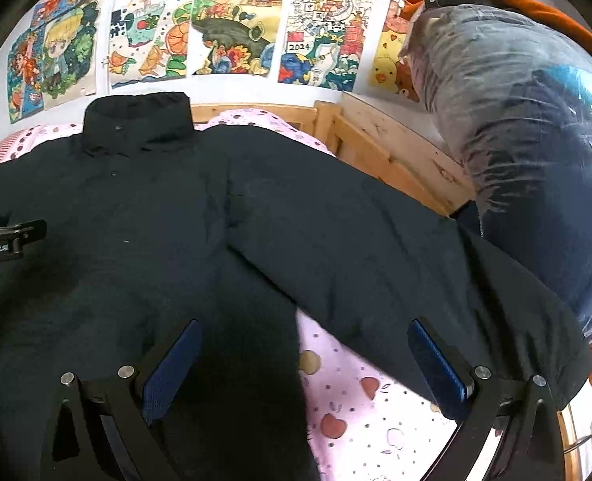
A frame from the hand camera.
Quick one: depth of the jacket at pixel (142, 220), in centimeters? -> 25.2cm
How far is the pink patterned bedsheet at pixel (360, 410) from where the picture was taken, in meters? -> 0.142m
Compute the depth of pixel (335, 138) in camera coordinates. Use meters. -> 0.680m
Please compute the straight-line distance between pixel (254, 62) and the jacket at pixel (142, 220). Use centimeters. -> 58.9cm
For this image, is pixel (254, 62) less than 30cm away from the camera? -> No
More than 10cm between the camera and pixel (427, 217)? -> Yes
